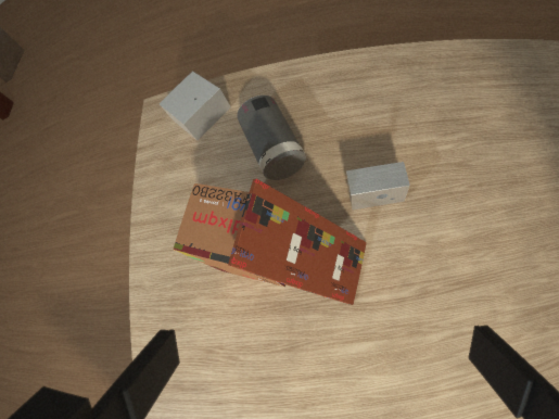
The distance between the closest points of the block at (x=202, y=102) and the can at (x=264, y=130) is 5.6 cm.
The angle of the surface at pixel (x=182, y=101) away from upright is 90 degrees.
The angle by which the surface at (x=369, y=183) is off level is 0 degrees.
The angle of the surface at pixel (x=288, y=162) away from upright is 1 degree.
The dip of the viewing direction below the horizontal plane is 67 degrees.
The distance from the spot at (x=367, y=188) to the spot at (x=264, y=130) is 16.5 cm.
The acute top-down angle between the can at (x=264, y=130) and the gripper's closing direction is 65 degrees.
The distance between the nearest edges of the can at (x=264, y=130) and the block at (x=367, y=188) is 6.8 cm.
